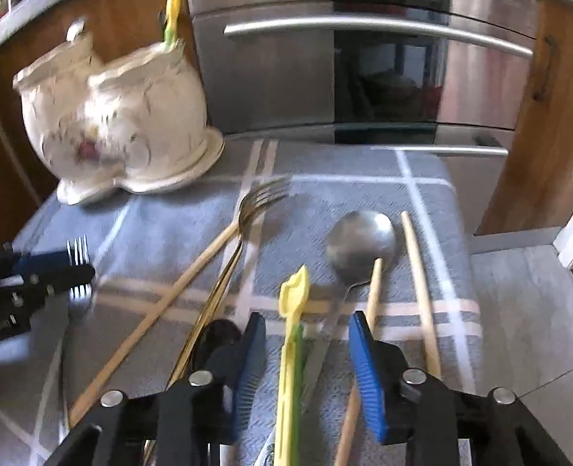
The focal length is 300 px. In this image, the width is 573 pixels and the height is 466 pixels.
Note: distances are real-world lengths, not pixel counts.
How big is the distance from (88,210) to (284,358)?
0.243m

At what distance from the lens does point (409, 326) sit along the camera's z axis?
143mm

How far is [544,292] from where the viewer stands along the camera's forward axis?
0.643 metres

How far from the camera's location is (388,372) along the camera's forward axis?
7.8 cm

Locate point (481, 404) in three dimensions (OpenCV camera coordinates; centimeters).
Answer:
(5.5, 4.8, 6.1)

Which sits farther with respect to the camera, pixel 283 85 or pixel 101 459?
pixel 283 85

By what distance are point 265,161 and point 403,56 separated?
12.69 inches

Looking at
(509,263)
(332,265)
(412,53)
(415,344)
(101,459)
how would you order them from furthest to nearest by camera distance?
(509,263) > (412,53) > (332,265) > (415,344) > (101,459)

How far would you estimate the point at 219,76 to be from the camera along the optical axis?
41.2 centimetres

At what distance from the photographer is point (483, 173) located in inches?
21.23

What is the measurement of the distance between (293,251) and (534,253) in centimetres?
98.6

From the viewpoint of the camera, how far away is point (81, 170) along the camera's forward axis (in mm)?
215

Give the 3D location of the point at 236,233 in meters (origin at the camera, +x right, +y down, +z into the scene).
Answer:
(-0.035, 0.000, 0.206)

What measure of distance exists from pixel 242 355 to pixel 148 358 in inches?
3.56

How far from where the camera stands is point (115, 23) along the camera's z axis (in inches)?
12.56

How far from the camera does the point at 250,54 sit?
15.42 inches

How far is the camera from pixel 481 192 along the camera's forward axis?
581mm

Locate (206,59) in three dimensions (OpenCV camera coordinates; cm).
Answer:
(-12.4, -26.3, 39.0)

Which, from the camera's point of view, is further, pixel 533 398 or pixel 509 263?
pixel 509 263

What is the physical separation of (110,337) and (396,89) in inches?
19.80

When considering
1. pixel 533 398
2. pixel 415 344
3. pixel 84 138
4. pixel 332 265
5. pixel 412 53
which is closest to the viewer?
pixel 415 344

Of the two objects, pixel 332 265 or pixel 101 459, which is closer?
pixel 101 459

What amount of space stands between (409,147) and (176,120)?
39.3cm
